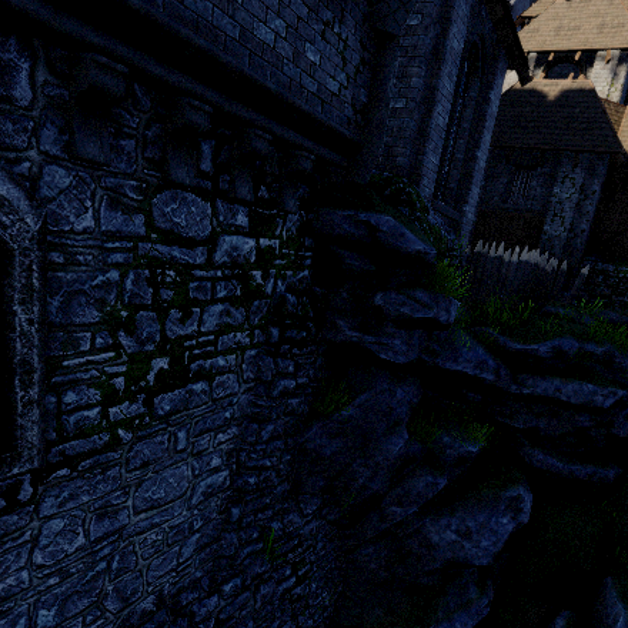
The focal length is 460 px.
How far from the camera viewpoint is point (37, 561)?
15.9 feet

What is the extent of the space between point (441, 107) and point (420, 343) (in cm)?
517

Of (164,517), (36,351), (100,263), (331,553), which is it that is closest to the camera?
(36,351)

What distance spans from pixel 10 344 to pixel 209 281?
2.43 meters

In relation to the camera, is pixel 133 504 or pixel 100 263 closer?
pixel 100 263

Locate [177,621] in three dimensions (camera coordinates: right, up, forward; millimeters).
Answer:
(-2075, -4715, 6632)

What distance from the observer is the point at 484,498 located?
1027 centimetres

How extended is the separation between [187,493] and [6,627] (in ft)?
7.93

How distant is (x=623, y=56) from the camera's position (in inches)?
884

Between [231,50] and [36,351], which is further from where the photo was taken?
[231,50]

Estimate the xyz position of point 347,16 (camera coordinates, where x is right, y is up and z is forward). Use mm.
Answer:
(498, 4023, 6795)

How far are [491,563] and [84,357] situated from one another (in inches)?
402

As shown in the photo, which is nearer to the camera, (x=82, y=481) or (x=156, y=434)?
(x=82, y=481)

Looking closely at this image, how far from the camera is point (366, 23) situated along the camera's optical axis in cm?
720

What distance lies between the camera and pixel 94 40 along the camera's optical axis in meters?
4.16

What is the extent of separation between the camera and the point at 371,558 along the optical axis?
1050cm

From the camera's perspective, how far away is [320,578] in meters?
9.55

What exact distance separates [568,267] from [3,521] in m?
20.0

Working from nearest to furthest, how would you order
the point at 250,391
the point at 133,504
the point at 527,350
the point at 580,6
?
the point at 133,504, the point at 250,391, the point at 527,350, the point at 580,6

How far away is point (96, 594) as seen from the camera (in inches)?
218

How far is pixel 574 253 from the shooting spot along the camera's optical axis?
726 inches

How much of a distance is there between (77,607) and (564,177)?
67.3 feet

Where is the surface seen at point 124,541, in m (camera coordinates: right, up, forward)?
(-2.42, -2.95, 5.76)
